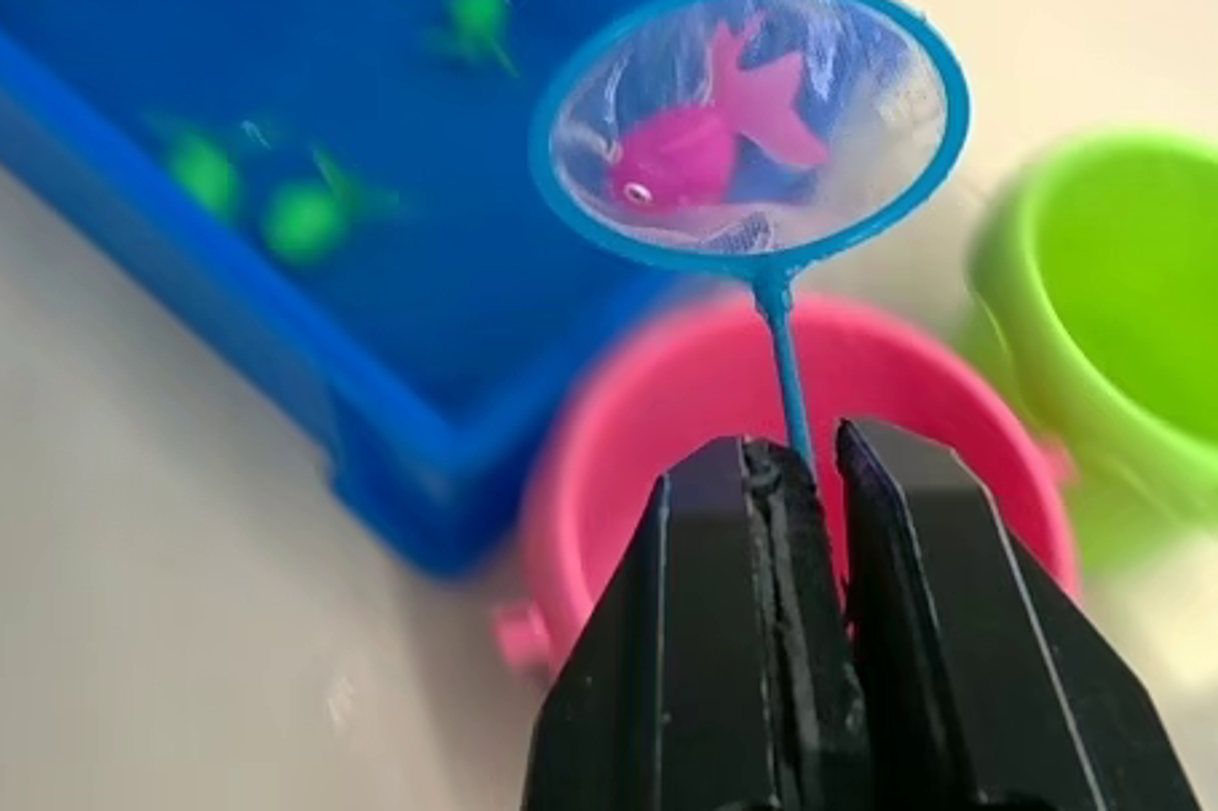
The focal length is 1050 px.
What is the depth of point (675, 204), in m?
0.178
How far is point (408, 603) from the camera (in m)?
0.270
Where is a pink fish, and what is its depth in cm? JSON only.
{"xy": [673, 164], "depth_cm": 18.1}
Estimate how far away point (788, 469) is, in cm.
8.1
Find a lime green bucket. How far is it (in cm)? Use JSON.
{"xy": [1184, 244], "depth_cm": 30.8}
